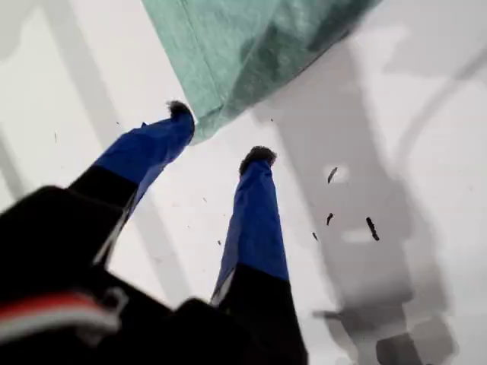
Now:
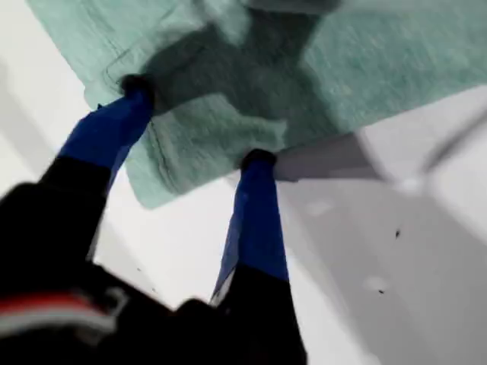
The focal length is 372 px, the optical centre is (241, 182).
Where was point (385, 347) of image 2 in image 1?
[309, 178]
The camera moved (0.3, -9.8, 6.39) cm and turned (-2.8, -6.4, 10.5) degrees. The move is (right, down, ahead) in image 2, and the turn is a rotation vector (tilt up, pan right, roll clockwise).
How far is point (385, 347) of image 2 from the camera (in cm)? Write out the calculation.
Match in image 1: (309, 178)
Lens distortion: small
Corrected for the turn = (309, 178) rotated by (2.8, 6.4, -10.5) degrees = (349, 143)
Shift in y = 143 − 347 = -204 px
Pixels from centre = 143 − 182 = -39 px
Depth = (focal length × move down − pixels from centre × move ahead) ÷ shift = (372 × (-9.8) − (-39) × 6.39) ÷ (-204) = (-3645.6 − (-249.21)) ÷ (-204) = -3396.39 ÷ (-204) = 16.6 cm
